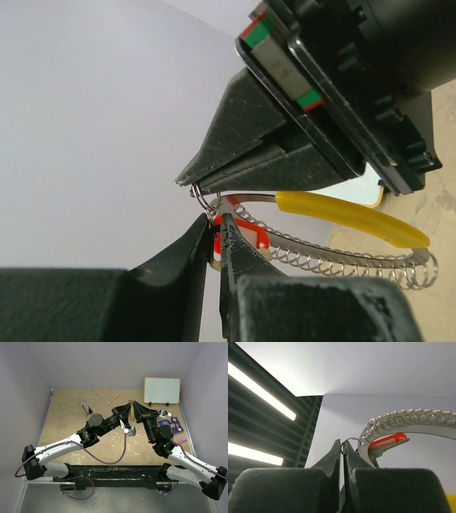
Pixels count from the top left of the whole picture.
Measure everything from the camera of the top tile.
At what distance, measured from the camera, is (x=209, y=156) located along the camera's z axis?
113mm

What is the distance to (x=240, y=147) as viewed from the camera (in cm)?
10.2

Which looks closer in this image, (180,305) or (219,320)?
(180,305)

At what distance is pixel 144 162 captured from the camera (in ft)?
2.083

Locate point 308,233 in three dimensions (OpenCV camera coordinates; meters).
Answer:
(0.201, 0.156, 0.719)

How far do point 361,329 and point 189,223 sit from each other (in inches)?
24.92

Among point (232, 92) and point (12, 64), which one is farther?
point (12, 64)

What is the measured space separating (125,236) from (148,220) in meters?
0.059

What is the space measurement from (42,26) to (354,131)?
2.577 feet

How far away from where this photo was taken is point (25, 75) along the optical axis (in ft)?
1.948

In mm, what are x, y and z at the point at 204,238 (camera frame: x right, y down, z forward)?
(-12, 28, 121)

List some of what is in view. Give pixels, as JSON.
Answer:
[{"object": "keys", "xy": [246, 228]}, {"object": "keyring", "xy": [342, 213]}]

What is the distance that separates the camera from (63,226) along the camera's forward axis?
565 millimetres

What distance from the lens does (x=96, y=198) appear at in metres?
0.592

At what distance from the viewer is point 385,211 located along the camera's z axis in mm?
569

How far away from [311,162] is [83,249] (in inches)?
23.71

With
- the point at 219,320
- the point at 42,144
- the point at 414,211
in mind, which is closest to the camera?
the point at 414,211

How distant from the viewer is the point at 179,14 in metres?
0.728
